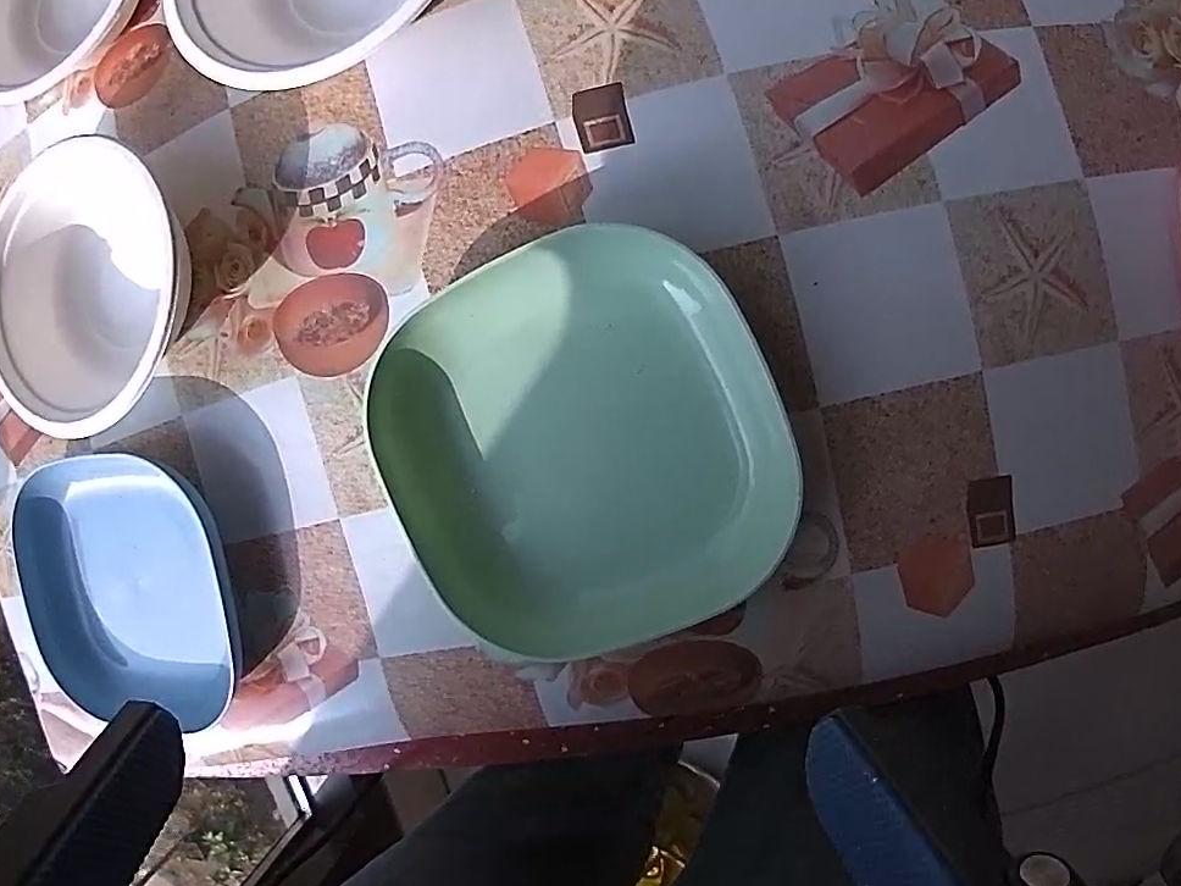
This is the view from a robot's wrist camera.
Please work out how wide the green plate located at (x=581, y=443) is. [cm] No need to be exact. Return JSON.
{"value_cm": 14}
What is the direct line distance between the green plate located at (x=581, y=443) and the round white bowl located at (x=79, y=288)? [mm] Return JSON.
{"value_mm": 232}
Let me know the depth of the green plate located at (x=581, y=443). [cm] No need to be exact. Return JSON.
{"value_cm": 27}
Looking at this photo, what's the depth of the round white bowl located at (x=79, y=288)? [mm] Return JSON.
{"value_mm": 296}
